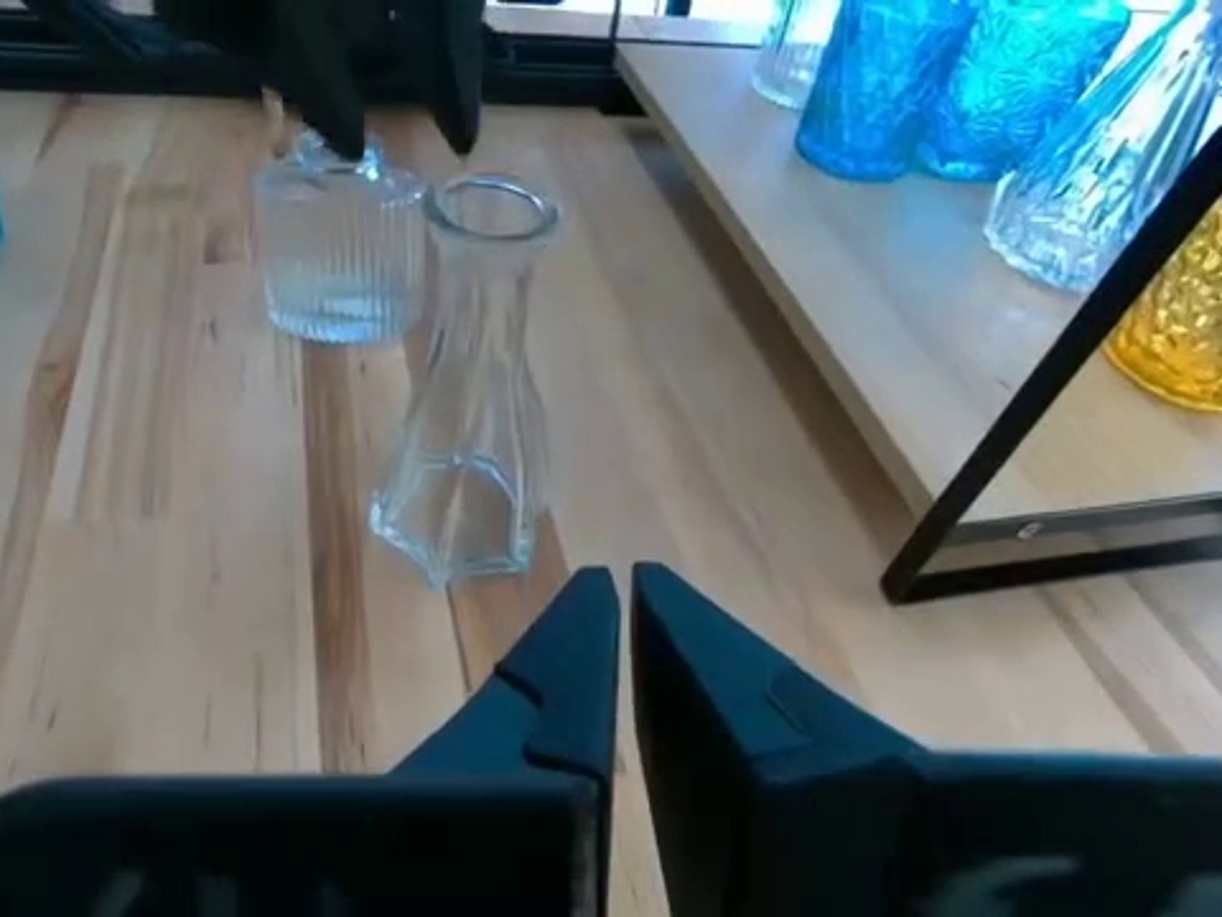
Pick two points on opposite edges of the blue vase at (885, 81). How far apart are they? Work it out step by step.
Physical size ≈ 5.6 cm
Edges: (823, 56), (927, 98)
Apparent size = √((927 − 823)² + (98 − 56)²) = 112 px
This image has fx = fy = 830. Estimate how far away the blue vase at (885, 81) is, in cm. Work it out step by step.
Depth = focal length × physical size / apparent size = 830 × 5.6 / 112 = 41.5 cm
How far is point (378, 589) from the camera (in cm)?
27.8
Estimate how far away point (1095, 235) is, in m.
0.370
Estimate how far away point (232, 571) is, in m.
0.276
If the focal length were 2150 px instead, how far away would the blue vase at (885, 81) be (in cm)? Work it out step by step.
Depth = focal length × physical size / apparent size = 2150 × 5.6 / 112 = 107.5 cm
